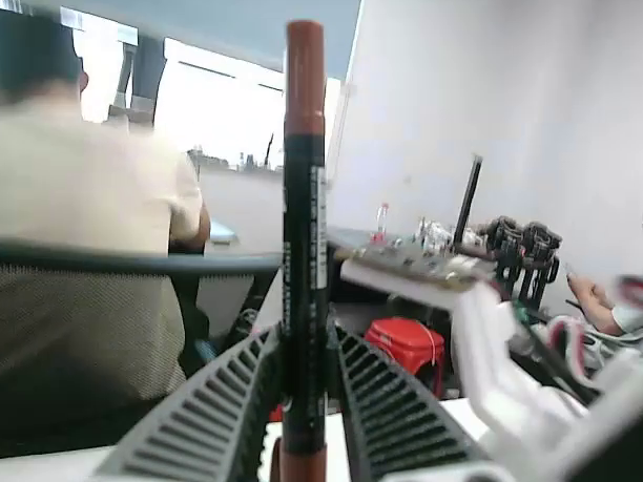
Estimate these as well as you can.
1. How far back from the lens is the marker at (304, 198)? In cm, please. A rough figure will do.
12 centimeters.
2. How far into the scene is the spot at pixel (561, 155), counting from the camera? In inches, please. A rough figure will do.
121 inches.
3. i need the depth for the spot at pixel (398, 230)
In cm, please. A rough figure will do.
312 centimeters.
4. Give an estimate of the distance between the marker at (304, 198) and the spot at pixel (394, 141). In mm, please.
2933 millimeters.
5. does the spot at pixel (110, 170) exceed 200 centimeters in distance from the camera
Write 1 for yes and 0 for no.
0
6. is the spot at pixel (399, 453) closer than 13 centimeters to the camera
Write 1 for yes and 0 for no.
1
